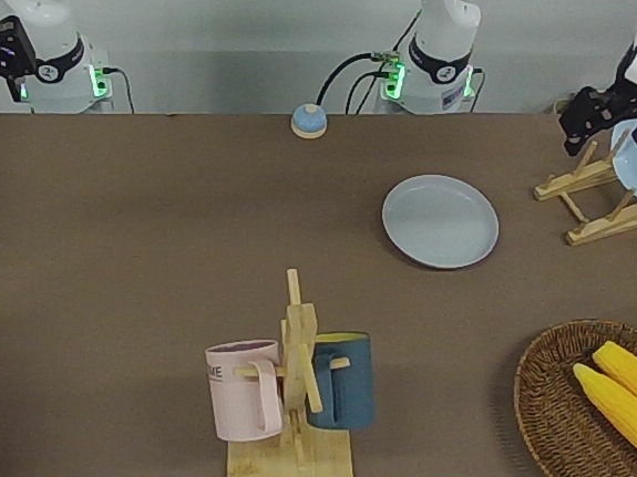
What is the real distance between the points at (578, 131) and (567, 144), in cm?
4.6
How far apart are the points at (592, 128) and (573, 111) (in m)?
0.04
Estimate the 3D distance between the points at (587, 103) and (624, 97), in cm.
3.8
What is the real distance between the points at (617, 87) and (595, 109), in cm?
3.3
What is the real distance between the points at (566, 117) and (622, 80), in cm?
7.1
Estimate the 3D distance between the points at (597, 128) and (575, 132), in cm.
2.8
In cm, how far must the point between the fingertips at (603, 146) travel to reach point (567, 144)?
5.8
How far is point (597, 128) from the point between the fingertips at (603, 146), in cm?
7.2
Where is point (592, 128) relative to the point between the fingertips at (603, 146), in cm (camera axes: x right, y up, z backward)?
-4.3, 1.3, 5.9
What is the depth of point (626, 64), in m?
0.73
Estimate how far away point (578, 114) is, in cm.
77.5
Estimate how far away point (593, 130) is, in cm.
79.4
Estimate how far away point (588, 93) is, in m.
0.76
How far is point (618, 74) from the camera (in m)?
0.75
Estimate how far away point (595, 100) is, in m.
0.75
